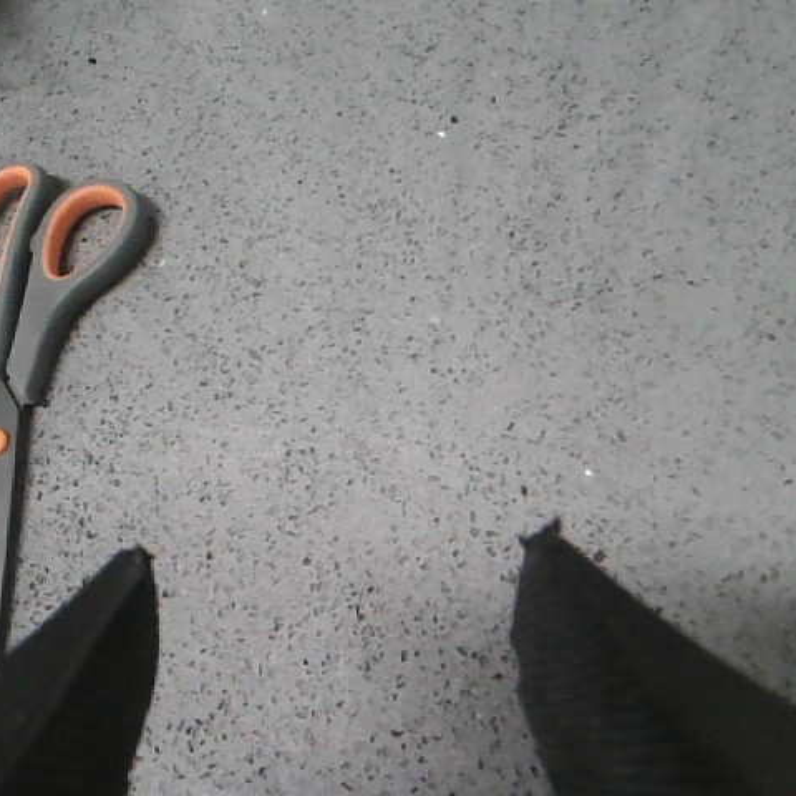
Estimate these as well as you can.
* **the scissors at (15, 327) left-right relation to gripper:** left
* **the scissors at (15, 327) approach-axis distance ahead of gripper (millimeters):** 186
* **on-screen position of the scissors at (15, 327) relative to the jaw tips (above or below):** above
